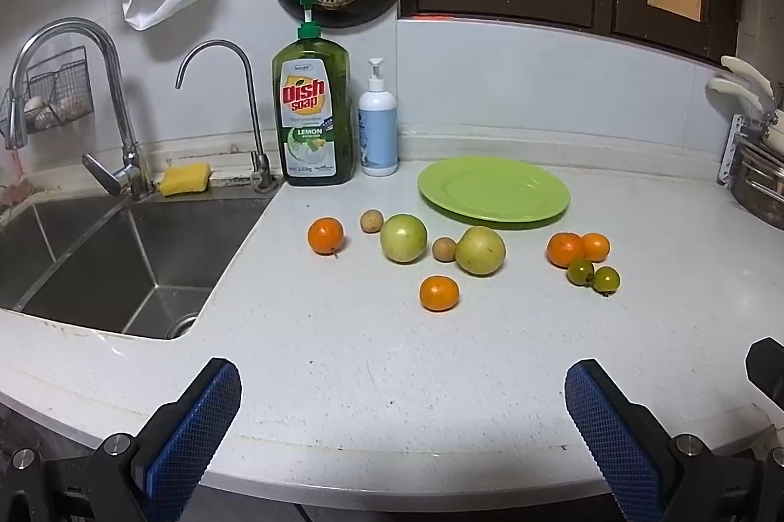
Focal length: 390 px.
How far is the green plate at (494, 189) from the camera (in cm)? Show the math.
Actual size ≈ 22.1 cm
Edges: (417, 184), (570, 199)
Size in pixels = √((570 - 417)² + (199 - 184)²) = 154 px
Distance = focal length · actual size / size in pixels = 390 · 22.1 / 154 = 56.0 cm
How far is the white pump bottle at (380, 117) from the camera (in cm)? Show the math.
Actual size ≈ 6.1 cm
Edges: (357, 118), (397, 117)
Size in pixels = √((397 - 357)² + (118 - 117)²) = 40 px
Distance = focal length · actual size / size in pixels = 390 · 6.1 / 40 = 59.5 cm
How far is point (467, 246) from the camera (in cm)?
38.6
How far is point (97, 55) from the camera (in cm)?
56.8
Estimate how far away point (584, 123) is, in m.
0.653
